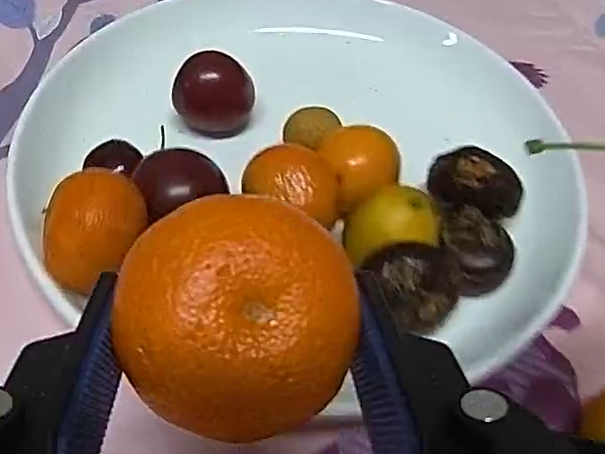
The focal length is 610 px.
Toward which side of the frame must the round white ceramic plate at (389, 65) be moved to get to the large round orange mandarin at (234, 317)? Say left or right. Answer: Left
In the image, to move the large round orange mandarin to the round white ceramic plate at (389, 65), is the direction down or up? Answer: Up
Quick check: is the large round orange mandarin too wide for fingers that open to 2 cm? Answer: Yes
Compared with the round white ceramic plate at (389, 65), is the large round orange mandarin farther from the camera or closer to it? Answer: Closer
